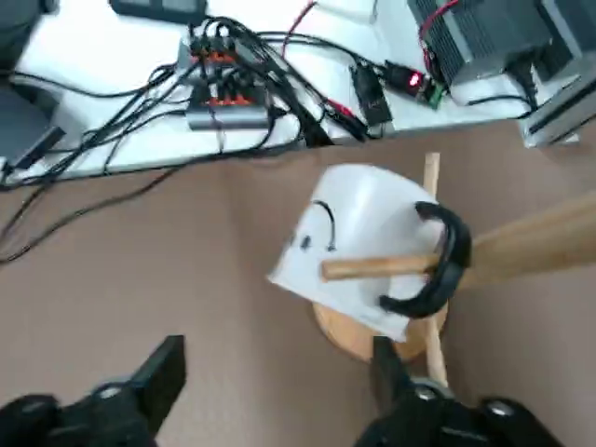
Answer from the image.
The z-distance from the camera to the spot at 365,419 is 37.1 cm.
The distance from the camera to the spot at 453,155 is 44.4 cm.
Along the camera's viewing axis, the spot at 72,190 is 41.3 cm out.
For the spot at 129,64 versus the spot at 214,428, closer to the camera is the spot at 214,428.
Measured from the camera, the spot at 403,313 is 18.2 cm away.
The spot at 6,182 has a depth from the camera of 41.1 cm.
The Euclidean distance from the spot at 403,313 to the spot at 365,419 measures 24.5 cm.
